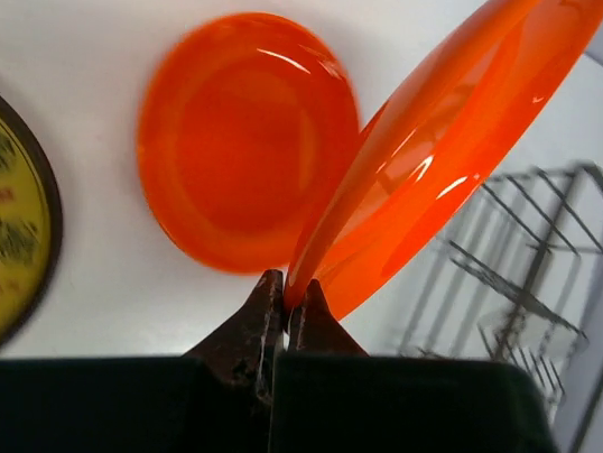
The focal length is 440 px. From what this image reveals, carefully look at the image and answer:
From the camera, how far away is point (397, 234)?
190 mm

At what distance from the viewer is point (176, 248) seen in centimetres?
24.6

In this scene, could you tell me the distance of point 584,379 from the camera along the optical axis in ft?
2.25

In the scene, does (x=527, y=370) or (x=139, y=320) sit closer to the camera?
(x=139, y=320)

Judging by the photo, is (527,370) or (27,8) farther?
(527,370)

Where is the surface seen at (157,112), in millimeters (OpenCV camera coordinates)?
(-72, -57, 221)

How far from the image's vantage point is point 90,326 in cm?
22.7

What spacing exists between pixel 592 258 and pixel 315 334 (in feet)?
2.19

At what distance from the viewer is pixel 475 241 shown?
0.41 meters

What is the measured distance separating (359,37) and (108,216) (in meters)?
0.19

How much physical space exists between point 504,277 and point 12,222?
0.44 metres

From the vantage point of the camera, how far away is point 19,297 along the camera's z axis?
0.639ft

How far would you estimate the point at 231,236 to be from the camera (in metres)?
0.26

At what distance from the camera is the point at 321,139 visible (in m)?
0.28

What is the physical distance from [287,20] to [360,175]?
17.6 centimetres

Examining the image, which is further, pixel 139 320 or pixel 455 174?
pixel 139 320

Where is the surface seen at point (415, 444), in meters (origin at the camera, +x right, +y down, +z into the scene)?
(0.008, 0.015, 0.029)

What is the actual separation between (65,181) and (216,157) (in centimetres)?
7.7

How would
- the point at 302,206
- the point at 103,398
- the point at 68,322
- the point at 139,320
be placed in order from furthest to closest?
1. the point at 302,206
2. the point at 139,320
3. the point at 68,322
4. the point at 103,398

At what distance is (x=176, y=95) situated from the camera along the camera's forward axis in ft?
0.73

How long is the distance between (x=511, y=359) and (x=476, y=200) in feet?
0.79

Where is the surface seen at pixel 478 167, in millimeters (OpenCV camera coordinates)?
(79, -26, 194)

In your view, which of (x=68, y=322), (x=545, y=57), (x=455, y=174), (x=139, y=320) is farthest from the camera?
(x=139, y=320)
